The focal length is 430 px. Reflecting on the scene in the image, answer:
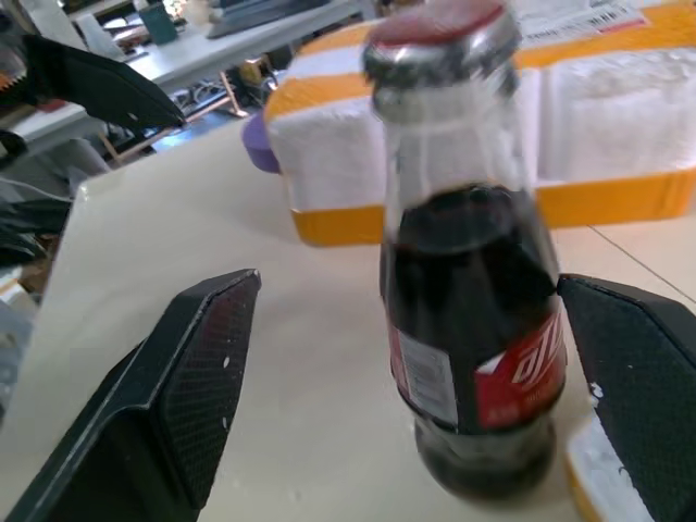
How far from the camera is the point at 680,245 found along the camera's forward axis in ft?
0.73

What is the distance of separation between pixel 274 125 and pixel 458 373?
0.20 metres

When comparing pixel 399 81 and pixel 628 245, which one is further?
pixel 628 245

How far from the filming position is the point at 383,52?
0.291ft

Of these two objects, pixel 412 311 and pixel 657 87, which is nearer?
pixel 412 311

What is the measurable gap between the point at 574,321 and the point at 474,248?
0.089 ft

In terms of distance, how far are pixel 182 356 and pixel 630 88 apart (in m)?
0.25

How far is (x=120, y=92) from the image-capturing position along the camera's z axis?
0.18m

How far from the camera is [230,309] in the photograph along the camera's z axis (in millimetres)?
83

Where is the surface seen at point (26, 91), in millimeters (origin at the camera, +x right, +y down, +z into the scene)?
(-133, -71, 181)

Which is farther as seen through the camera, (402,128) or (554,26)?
(554,26)

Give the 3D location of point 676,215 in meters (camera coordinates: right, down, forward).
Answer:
(0.189, -0.025, 0.241)

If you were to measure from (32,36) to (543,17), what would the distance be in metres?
0.28

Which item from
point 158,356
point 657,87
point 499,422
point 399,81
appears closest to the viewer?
point 158,356

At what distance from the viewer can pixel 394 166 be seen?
0.11m

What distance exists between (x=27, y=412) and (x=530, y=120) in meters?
0.37

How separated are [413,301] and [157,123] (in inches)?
5.40

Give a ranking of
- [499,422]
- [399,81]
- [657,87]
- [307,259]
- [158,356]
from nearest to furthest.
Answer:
[158,356], [399,81], [499,422], [657,87], [307,259]

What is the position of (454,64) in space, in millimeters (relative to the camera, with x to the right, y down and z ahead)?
(22, -38, 84)

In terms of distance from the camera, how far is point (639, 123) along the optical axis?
22.7 centimetres

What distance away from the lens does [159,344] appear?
0.216 feet

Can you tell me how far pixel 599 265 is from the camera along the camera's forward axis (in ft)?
0.76

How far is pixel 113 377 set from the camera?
61mm
